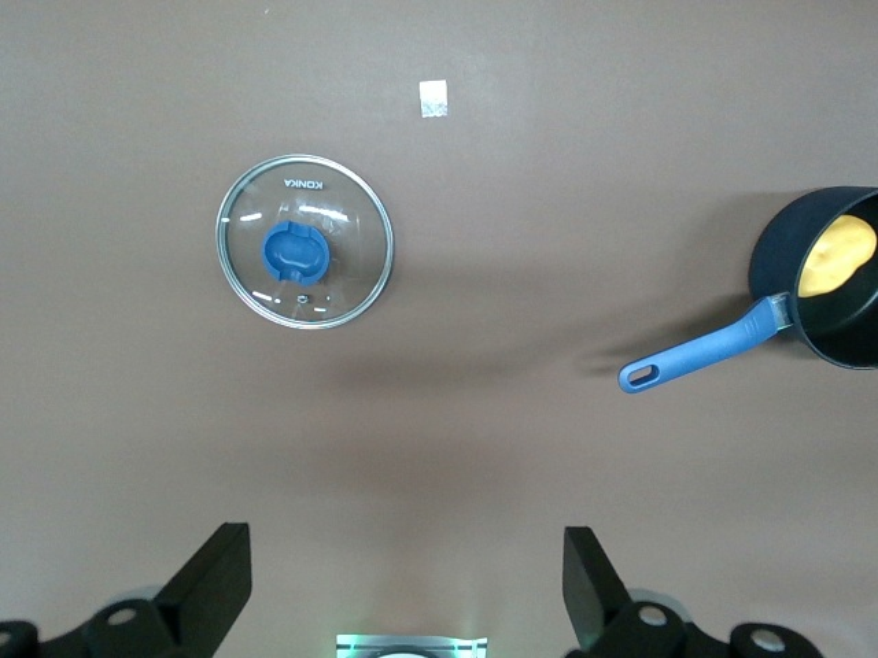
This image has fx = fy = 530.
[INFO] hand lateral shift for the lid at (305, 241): 117 millimetres to the left
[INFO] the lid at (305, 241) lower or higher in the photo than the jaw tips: higher
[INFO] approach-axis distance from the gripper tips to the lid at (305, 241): 337 millimetres
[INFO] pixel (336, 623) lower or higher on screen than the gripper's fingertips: lower
